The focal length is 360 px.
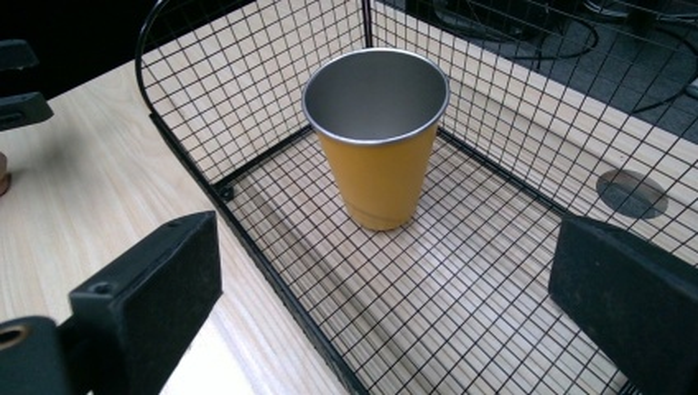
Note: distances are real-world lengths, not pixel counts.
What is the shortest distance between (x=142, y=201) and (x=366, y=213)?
224 mm

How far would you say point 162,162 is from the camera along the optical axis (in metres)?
0.367

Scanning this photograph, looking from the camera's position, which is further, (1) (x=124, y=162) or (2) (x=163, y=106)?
(2) (x=163, y=106)

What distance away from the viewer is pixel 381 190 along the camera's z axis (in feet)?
0.740

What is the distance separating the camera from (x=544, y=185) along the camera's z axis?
294 millimetres

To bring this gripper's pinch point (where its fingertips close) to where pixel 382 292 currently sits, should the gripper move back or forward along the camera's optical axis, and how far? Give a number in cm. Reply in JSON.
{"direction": "forward", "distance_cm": 14.4}

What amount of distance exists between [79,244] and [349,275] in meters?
0.247

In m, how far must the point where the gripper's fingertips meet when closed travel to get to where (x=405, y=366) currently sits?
0.157

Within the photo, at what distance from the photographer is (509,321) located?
0.236 meters

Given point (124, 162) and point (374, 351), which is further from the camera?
point (124, 162)

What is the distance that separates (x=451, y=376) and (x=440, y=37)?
14.83 inches

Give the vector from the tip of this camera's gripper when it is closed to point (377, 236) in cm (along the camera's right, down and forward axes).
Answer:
(1.4, 2.4, 17.2)

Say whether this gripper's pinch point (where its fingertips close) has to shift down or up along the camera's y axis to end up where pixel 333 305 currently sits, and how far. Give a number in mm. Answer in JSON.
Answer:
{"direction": "down", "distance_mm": 71}

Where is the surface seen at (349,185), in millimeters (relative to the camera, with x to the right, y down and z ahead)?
(1, -8, 232)

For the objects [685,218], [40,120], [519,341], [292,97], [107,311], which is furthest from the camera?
[292,97]

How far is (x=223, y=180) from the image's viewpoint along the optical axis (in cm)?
33.2

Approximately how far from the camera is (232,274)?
0.930ft

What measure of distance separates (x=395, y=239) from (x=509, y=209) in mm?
94

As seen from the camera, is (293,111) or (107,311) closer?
(107,311)

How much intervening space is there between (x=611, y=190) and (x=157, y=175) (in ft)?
1.340

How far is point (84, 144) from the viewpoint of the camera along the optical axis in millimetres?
398

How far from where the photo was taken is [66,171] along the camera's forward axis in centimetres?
37.5

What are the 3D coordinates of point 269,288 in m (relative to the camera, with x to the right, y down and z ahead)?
(-0.060, 0.070, 0.273)

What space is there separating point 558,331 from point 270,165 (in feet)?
0.875

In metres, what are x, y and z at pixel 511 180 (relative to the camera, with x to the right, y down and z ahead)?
(0.135, -0.014, 0.296)

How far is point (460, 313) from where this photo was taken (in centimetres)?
24.2

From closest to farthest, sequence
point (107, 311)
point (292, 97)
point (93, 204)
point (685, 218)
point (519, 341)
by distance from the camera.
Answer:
point (107, 311) < point (519, 341) < point (685, 218) < point (93, 204) < point (292, 97)
